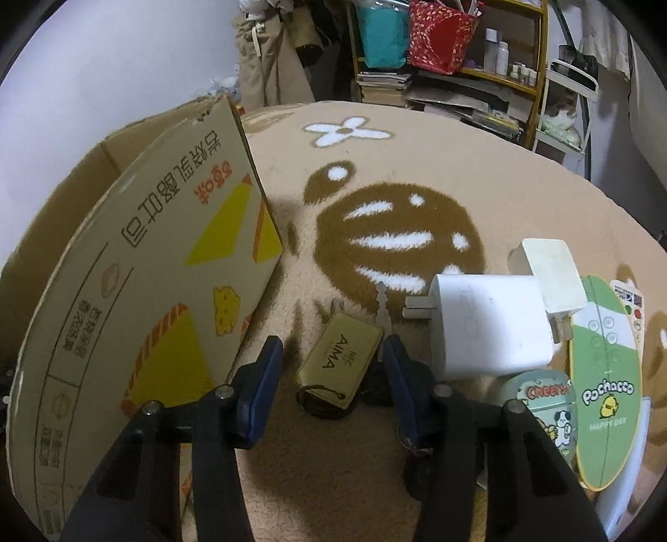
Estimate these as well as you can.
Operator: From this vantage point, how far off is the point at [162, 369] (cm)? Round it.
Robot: Approximately 8 cm.
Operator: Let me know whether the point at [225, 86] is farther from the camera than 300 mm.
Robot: Yes.
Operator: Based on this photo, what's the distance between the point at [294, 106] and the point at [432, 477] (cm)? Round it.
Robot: Approximately 52 cm.
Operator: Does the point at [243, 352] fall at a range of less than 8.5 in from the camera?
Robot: Yes.
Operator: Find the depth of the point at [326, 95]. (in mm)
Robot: Approximately 901 mm.
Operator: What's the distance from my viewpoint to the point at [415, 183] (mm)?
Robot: Approximately 191 mm.
